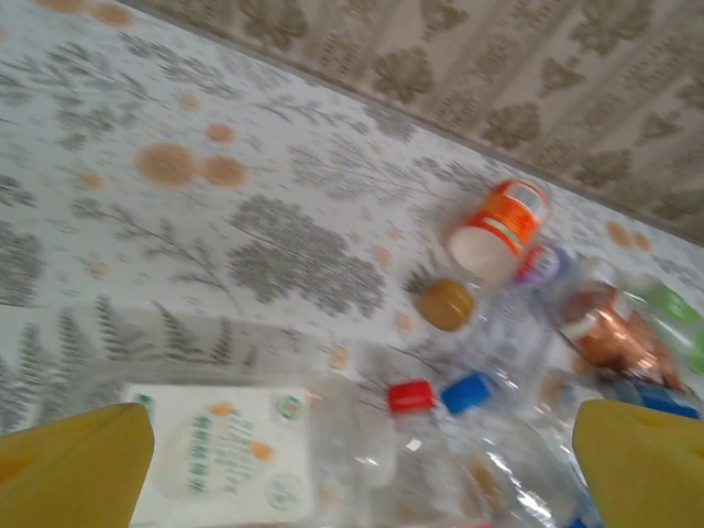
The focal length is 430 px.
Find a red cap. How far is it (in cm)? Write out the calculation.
Location: (407, 396)
Endpoints: (387, 400), (432, 392)
Apparent size = √((432 − 387)² + (400 − 392)²) = 46 px
Real size ≈ 2.8 cm
Distance = focal length × real size / apparent size = 430 × 2.8 / 46 = 26.2 cm
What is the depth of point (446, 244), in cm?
39.1
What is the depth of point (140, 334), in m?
0.255
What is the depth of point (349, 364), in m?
0.300
